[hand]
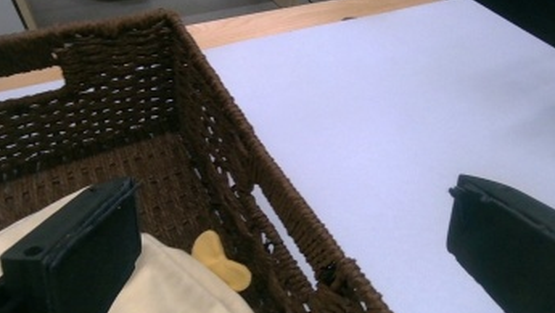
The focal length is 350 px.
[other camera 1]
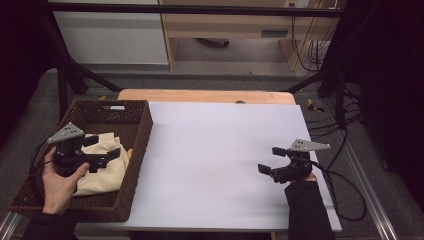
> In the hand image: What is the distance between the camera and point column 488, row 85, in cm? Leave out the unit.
49.1
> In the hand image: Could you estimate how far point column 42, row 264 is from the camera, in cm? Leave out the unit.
5.5
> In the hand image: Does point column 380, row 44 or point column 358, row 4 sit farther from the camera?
point column 358, row 4
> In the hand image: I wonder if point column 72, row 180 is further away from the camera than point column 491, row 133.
No
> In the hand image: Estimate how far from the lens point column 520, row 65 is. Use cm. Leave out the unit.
54.4
